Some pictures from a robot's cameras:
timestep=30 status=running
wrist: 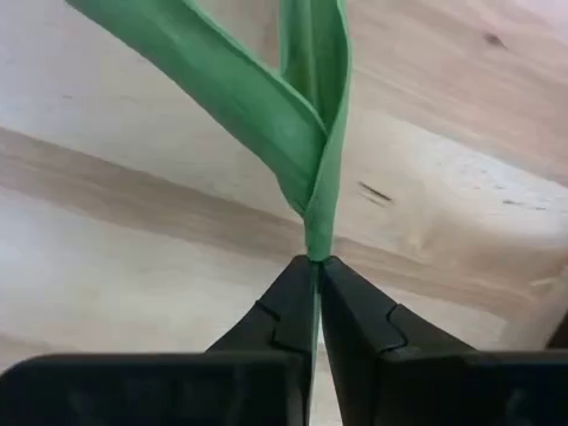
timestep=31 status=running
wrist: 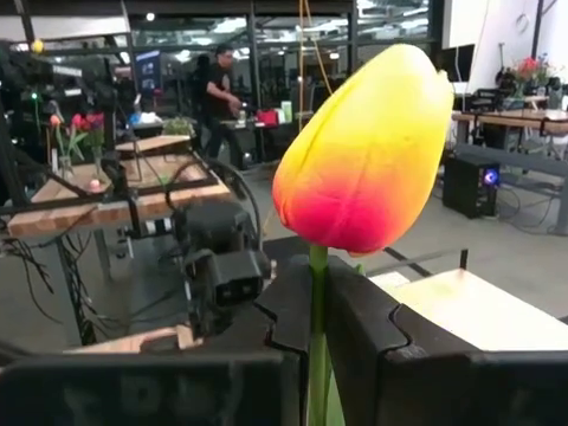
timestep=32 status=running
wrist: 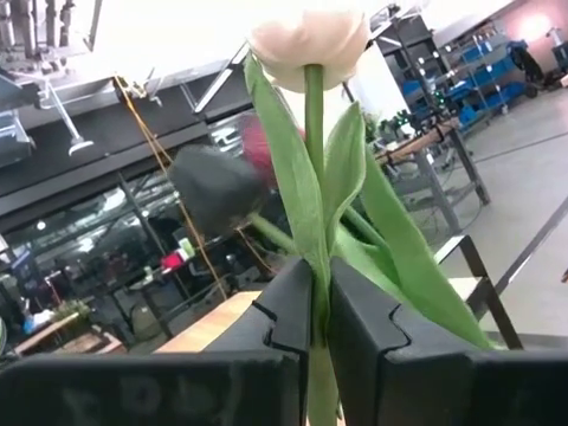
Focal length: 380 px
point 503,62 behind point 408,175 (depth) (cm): 138
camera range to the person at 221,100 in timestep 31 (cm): 409
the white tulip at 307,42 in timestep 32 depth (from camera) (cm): 9
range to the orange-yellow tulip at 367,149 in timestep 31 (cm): 8
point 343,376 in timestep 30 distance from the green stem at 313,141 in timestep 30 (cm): 7
